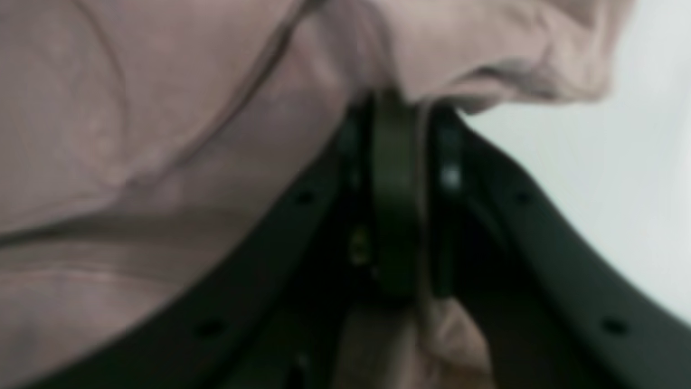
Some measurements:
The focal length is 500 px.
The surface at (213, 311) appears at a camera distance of 6.6 centimetres.
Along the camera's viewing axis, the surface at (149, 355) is 6.0 centimetres out.
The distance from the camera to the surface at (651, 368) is 5.0 centimetres.
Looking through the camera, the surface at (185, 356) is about 5.9 centimetres away.
